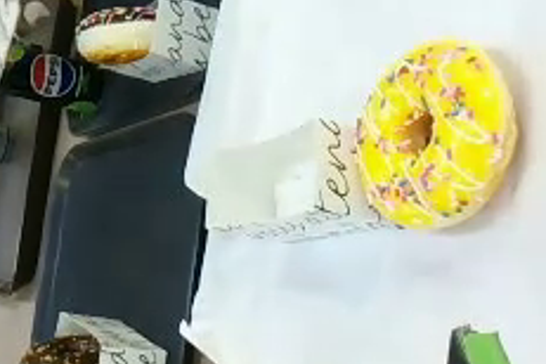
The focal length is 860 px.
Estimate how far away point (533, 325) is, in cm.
32.9
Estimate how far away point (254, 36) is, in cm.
55.2
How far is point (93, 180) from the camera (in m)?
0.846
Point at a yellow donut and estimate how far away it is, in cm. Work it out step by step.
Location: (440, 135)
Opposite edges: (438, 41), (438, 228)
Span in pixels = 228 − 41 = 187 px
Actual span ≈ 8.8 cm
Depth = focal length × actual span ÷ span in pixels = 860 × 8.8 ÷ 187 = 40.5 cm
